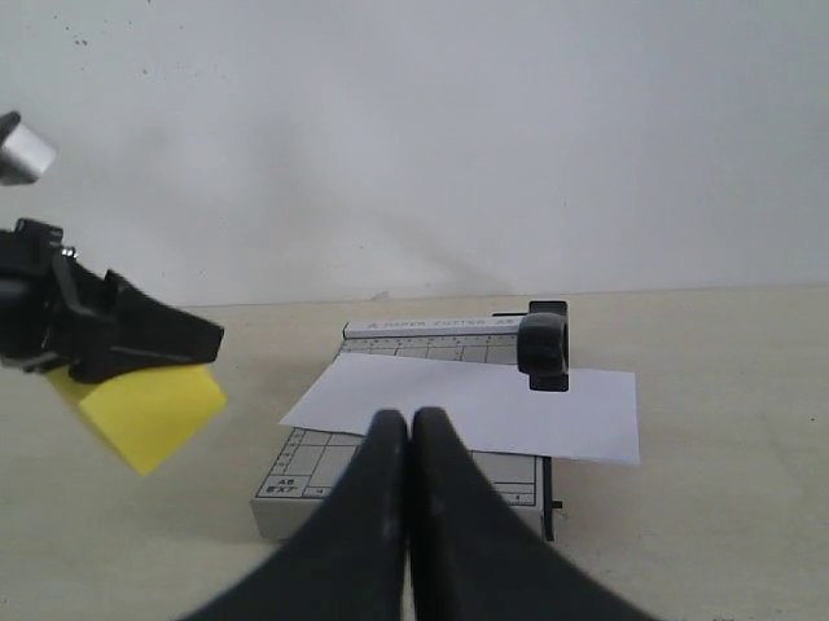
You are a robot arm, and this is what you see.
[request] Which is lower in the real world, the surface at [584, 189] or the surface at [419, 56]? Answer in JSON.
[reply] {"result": "surface at [584, 189]"}
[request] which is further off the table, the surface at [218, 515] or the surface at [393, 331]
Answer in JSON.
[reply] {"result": "surface at [393, 331]"}
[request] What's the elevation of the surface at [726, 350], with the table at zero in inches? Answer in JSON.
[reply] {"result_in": 0.0}
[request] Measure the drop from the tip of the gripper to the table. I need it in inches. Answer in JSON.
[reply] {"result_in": 8.8}
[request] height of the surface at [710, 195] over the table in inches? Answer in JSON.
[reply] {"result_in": 4.0}
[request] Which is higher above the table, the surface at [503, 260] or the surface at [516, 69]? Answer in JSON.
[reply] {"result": "surface at [516, 69]"}
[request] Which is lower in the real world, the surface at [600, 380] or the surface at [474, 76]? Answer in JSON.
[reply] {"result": "surface at [600, 380]"}
